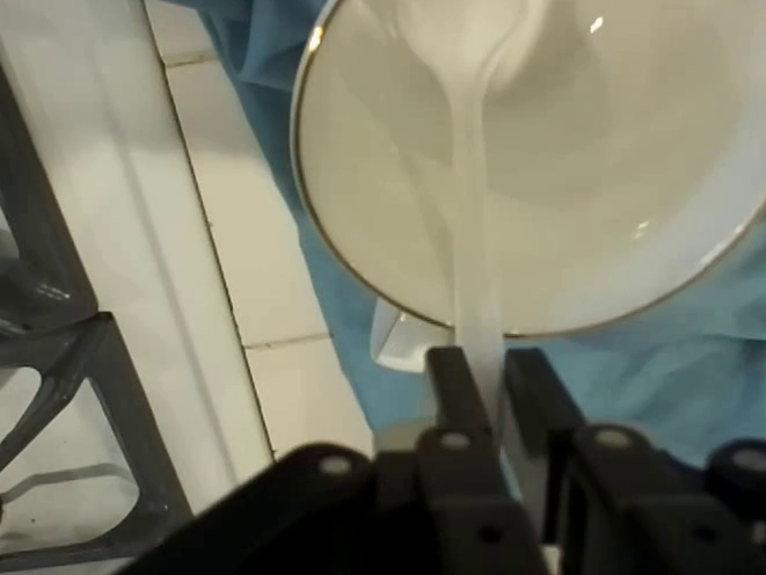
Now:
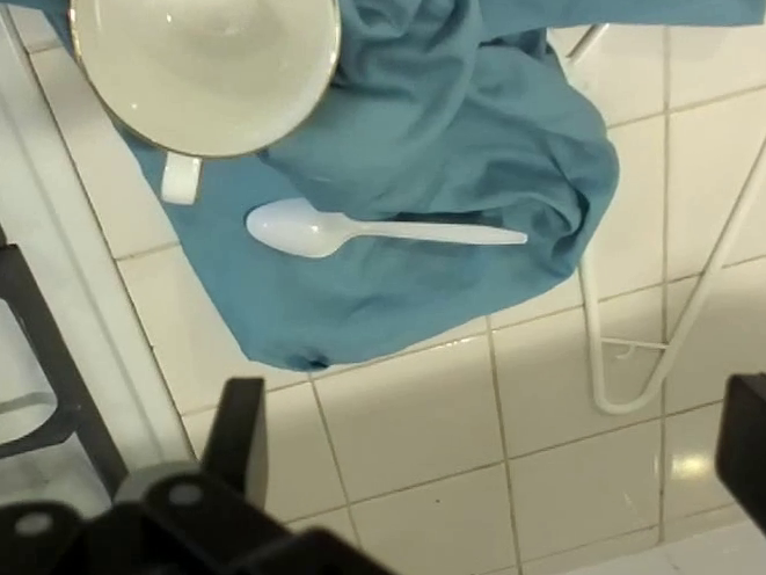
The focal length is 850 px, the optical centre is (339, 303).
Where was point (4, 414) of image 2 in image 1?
[67, 482]
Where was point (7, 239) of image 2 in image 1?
[99, 305]
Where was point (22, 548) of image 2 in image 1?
on the gripper
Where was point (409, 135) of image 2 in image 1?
[746, 266]
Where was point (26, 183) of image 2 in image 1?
[133, 236]
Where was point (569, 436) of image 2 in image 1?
out of view
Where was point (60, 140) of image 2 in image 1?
[190, 185]
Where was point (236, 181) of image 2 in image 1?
hidden
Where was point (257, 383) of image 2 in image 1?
moved
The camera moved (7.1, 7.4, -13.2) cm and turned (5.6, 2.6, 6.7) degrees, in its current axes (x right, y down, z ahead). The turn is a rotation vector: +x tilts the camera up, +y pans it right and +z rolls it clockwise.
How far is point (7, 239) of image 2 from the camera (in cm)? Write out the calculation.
Match in image 1: (99, 305)
Lens distortion: small
Without the rotation = (99, 305) rotated by (-5.6, -2.6, -6.7) degrees = (62, 420)
Shift in y = 420 - 239 = 181 px
Pixels from centre = 420 - 303 = 117 px
Depth = (focal length * move down - pixels from centre * move ahead) / shift = (850 * 7.4 - 117 * (-13.2)) / 181 = (6290 - (-1544.4)) / 181 = 7834.4 / 181 = 43.3 cm
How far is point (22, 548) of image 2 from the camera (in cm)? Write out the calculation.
Match in image 1: it moves with the camera, so can't triangulate
Depth ≈ 10.2 cm
